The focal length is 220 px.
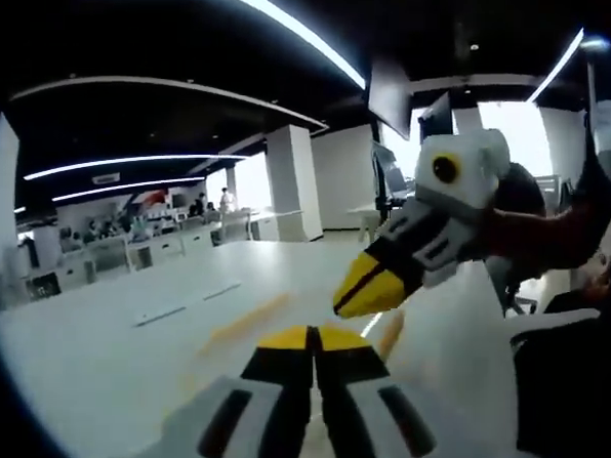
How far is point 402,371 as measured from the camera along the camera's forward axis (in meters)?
0.182

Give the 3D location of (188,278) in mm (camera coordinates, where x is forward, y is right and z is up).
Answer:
(634, -394, -165)

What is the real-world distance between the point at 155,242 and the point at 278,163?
343.4 centimetres

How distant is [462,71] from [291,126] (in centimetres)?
386.3

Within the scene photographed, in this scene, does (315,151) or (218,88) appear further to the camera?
(315,151)

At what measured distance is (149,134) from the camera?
3144 millimetres

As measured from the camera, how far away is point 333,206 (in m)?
5.194

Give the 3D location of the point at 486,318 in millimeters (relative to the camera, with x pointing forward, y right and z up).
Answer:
(211, 262, -133)

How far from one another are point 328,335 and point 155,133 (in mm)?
4750

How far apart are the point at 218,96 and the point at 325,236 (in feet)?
11.913

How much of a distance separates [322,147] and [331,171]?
70.1cm

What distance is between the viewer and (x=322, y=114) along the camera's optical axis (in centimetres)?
438.2

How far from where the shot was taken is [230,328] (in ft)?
1.070

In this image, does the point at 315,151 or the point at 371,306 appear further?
the point at 315,151

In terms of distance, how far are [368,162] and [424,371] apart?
4927 millimetres

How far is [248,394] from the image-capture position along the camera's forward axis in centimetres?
5.4

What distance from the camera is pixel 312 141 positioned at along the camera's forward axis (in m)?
5.268

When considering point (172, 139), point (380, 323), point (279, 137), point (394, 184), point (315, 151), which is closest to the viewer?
point (380, 323)

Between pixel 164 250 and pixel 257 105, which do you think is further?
pixel 257 105

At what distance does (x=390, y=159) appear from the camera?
37.98 inches

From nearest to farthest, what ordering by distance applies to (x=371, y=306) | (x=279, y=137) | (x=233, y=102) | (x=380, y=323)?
(x=371, y=306)
(x=380, y=323)
(x=233, y=102)
(x=279, y=137)

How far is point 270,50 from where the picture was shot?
6.718 ft

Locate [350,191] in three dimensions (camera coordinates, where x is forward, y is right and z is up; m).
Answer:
(4.923, 1.040, 0.887)
